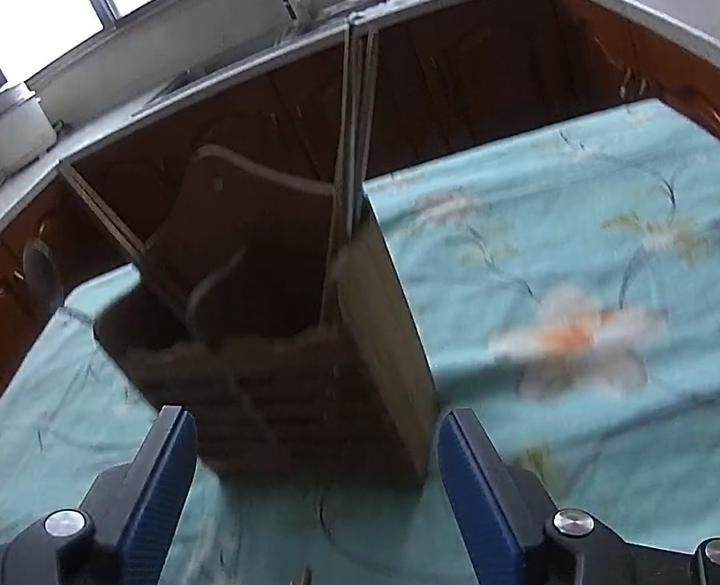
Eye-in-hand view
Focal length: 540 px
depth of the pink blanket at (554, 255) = no pink blanket in this image
pixel of the wooden holder = (293, 343)
viewer distance to point (610, 573) = 2.6 in
measured depth of point (350, 180) = 8.6 in
